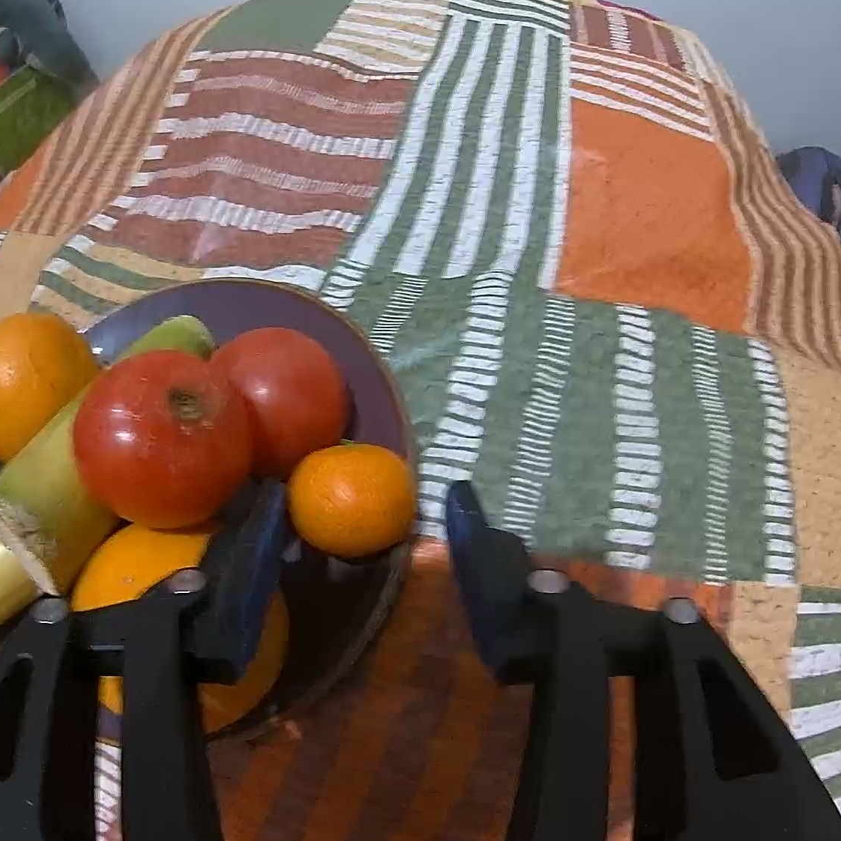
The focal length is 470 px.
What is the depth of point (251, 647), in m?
0.071
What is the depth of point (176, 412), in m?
0.096
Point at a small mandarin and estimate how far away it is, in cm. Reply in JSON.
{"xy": [351, 501], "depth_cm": 11.0}
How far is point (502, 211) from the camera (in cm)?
23.0
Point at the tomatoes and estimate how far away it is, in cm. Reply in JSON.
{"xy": [166, 435], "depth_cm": 9.4}
